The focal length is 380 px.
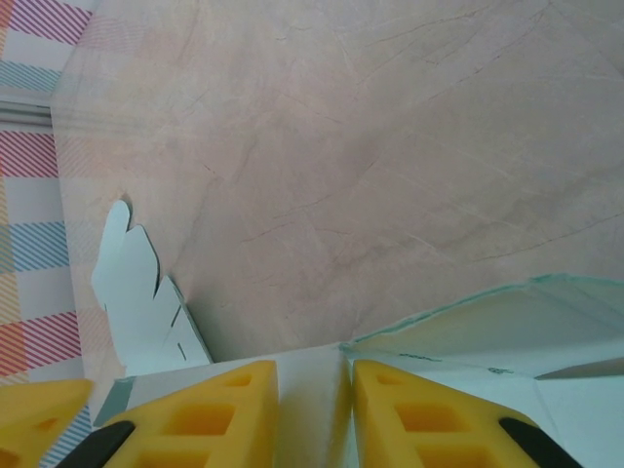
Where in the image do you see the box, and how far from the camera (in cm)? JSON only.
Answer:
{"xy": [487, 331], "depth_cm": 15.6}

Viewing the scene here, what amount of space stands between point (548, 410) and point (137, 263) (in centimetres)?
42.1

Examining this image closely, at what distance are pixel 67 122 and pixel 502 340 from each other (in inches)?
27.35

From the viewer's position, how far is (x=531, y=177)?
147 millimetres

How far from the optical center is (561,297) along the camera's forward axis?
0.456ft

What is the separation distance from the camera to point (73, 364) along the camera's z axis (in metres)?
0.714

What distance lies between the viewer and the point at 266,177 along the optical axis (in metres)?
0.263

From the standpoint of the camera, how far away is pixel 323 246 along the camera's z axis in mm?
231

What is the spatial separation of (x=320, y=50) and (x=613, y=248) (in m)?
0.172

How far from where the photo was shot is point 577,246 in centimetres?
13.8

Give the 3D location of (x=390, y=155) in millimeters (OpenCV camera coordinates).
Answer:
(42, -40, 192)

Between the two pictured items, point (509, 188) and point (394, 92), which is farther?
point (394, 92)

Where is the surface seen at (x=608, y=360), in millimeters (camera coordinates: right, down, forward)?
(102, 42, 128)

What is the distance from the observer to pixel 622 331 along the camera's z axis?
0.127 m

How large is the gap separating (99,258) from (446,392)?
22.23 inches

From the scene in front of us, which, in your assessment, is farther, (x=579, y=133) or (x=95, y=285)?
(x=95, y=285)

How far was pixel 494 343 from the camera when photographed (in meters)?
0.153

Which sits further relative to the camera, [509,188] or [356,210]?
[356,210]
